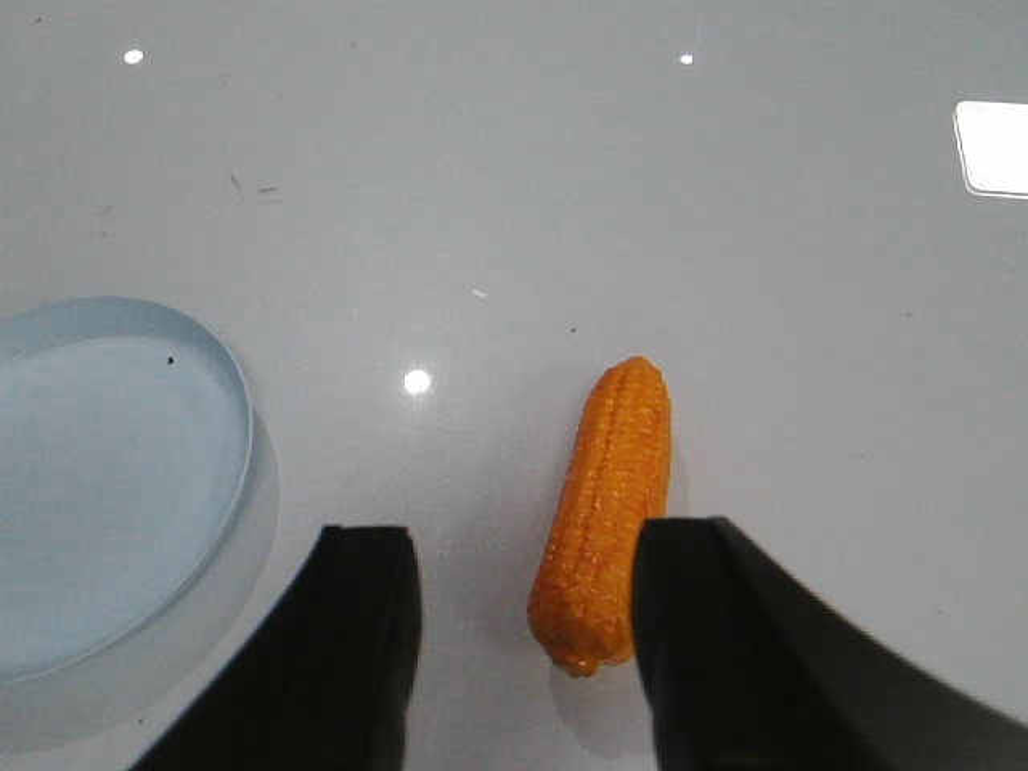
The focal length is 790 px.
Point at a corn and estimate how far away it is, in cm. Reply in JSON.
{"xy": [619, 473], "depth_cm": 30.8}
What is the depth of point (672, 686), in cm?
8.9
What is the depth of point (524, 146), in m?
0.461
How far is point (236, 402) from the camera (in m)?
0.380
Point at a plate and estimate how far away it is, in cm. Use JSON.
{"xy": [126, 416], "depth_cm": 37.9}
